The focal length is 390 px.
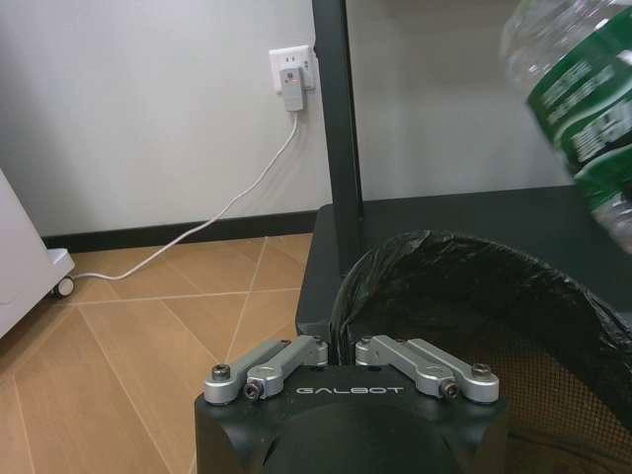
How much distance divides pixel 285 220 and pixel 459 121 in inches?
18.47

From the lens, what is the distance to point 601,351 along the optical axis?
259mm

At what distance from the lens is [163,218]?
1.02m

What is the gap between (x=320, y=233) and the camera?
0.82 meters

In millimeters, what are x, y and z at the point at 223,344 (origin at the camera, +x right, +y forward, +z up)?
(-170, 703, -183)

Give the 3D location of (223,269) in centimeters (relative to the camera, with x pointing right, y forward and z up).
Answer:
(-22.1, 91.8, -6.1)

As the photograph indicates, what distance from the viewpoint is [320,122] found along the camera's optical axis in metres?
0.86

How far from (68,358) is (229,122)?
0.58m

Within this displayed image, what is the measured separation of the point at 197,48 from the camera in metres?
0.80

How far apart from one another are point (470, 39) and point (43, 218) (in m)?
1.14

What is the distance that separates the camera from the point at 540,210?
0.78m

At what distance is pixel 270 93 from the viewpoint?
0.84 meters

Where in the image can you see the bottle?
(577,110)

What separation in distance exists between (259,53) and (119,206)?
54.1 centimetres

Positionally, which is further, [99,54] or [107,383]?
[99,54]

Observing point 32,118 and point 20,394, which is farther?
point 32,118

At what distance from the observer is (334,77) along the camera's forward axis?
0.56 m

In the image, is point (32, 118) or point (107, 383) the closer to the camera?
point (107, 383)
